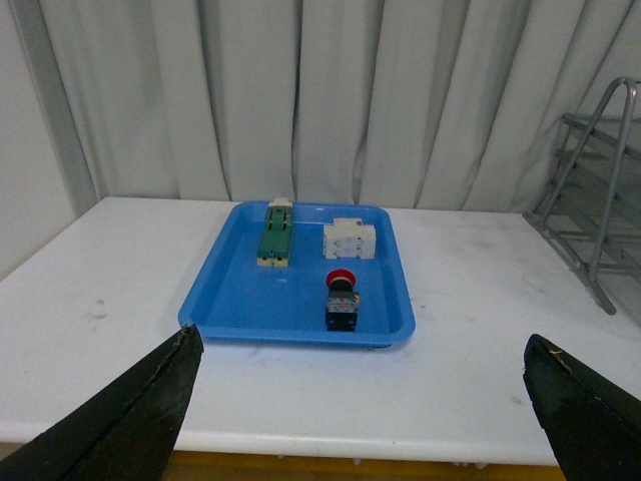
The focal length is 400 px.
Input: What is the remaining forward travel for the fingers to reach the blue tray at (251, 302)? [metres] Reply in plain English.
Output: Estimated 0.331 metres.
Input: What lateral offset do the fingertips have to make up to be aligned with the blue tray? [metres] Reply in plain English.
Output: Approximately 0.096 metres to the left.
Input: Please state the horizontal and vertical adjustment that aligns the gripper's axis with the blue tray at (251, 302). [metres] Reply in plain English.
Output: The gripper should go 0.096 metres to the left and 0.248 metres down.
